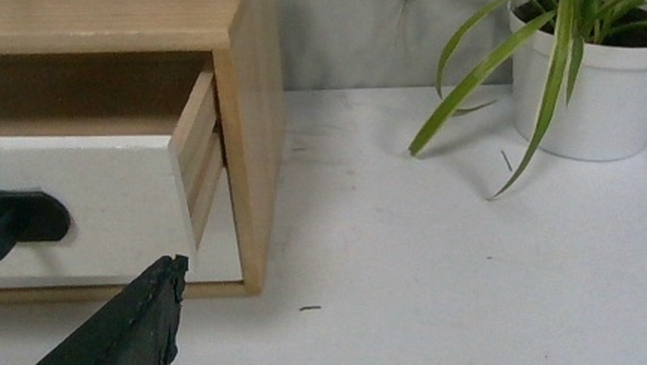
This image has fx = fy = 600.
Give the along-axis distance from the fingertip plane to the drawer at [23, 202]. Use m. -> ~0.135m
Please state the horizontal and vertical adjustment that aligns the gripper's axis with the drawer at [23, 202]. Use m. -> Left by 0.154m, down by 0.090m
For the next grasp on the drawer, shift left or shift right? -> Left
